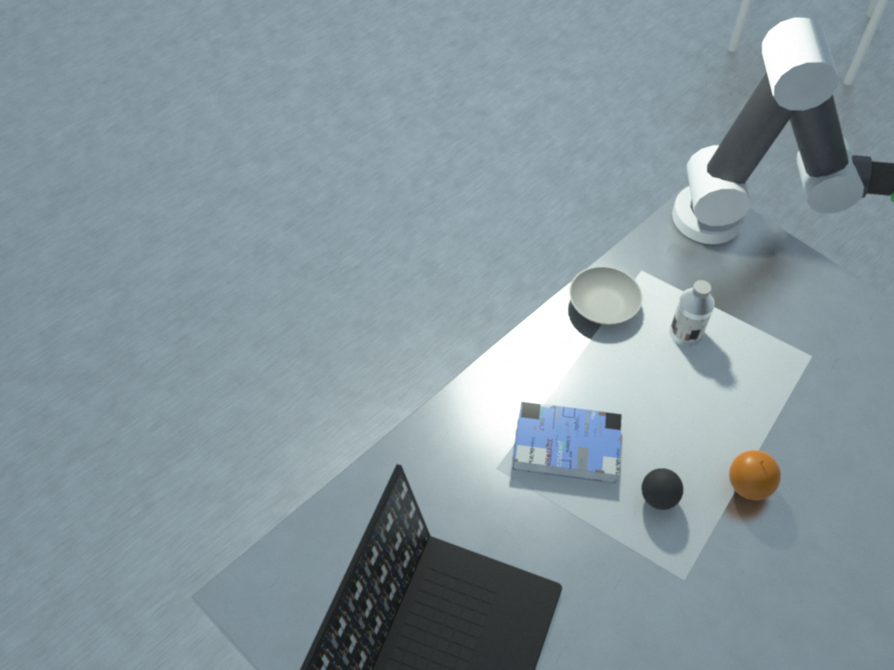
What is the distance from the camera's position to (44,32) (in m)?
3.362

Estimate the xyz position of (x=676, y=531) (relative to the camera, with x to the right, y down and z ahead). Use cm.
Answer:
(36.9, 31.6, 167.5)

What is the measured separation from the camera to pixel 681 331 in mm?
1864

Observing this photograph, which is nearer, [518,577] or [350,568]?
[350,568]

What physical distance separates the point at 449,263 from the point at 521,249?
207mm

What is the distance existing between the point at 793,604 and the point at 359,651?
67.5cm

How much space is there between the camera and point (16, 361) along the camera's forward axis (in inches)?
102.89

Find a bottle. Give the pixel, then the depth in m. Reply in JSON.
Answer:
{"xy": [692, 315], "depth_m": 1.817}

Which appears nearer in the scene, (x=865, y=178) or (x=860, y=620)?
(x=860, y=620)

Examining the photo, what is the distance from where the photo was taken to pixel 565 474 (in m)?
1.725

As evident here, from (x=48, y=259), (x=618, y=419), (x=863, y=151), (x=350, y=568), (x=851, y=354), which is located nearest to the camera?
(x=350, y=568)

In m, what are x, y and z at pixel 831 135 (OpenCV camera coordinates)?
(0.694, -0.362, 1.878)

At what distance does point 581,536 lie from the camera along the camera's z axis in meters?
1.666

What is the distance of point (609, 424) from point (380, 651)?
1.756ft

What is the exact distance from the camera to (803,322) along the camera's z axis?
1.929m

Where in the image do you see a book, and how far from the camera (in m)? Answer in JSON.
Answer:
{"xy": [568, 442], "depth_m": 1.733}

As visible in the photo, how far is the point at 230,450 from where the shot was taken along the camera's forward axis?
2.480 m

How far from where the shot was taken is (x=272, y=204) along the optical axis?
9.668 ft

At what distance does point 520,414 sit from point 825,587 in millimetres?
552
